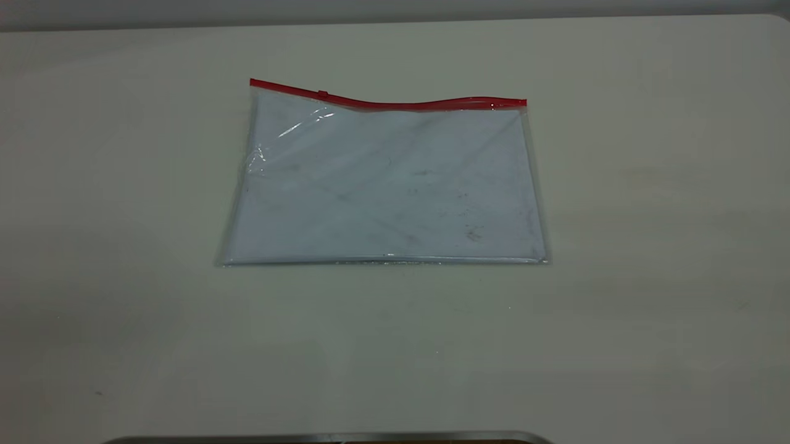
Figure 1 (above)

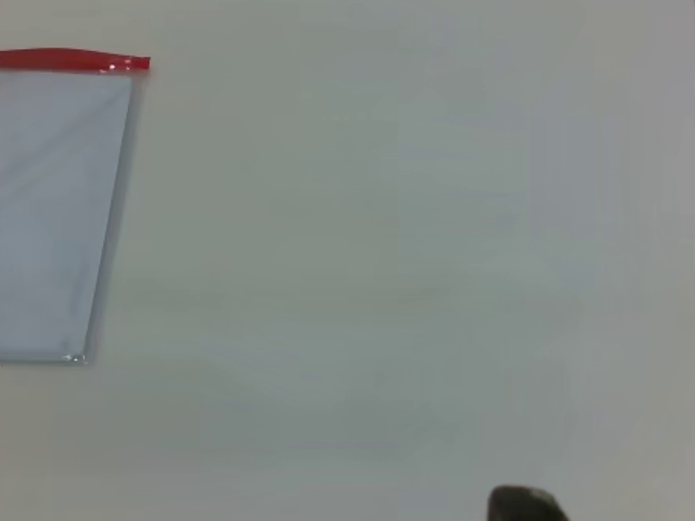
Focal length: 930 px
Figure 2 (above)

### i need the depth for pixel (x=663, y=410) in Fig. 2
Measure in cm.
approximately 50.9 cm

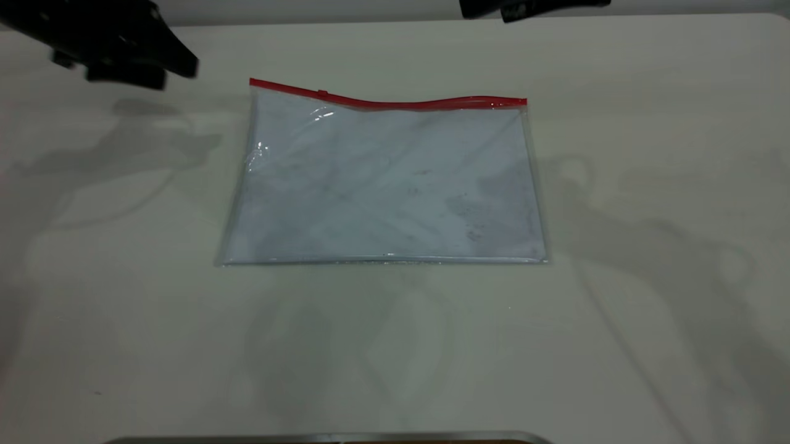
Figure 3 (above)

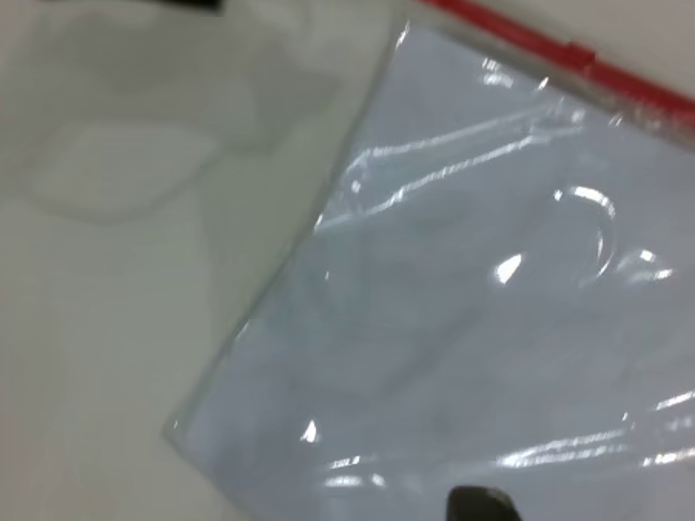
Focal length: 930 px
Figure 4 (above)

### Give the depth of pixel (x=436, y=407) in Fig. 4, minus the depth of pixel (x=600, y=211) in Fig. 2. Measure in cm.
-21.4 cm

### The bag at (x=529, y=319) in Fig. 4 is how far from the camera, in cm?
approximately 36.4 cm

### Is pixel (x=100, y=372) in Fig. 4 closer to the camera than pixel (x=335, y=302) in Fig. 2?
yep

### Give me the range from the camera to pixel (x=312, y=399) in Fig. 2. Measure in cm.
approximately 50.3 cm

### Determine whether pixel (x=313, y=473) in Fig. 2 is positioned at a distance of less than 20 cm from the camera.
nope

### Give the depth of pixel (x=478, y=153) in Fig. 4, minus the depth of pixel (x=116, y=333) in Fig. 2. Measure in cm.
-11.6 cm

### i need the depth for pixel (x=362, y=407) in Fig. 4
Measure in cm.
approximately 38.2 cm

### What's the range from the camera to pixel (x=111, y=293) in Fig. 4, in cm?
approximately 46.3 cm

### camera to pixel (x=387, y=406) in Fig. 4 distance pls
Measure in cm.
approximately 37.7 cm

